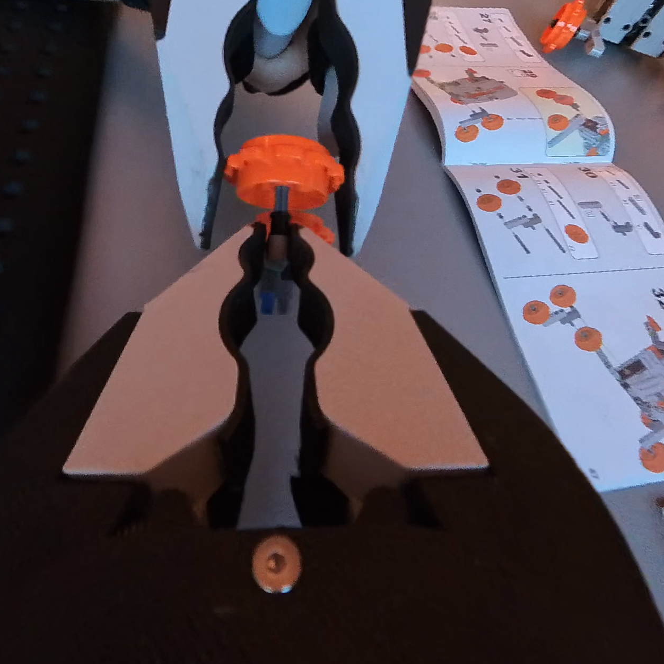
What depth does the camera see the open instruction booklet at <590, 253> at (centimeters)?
Looks like 25.8 centimeters.

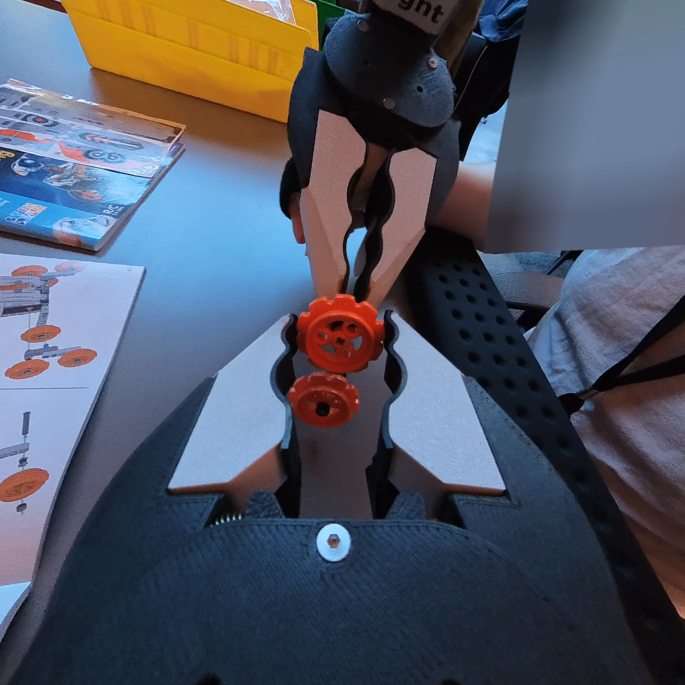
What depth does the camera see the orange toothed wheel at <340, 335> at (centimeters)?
Looks like 12.2 centimeters.

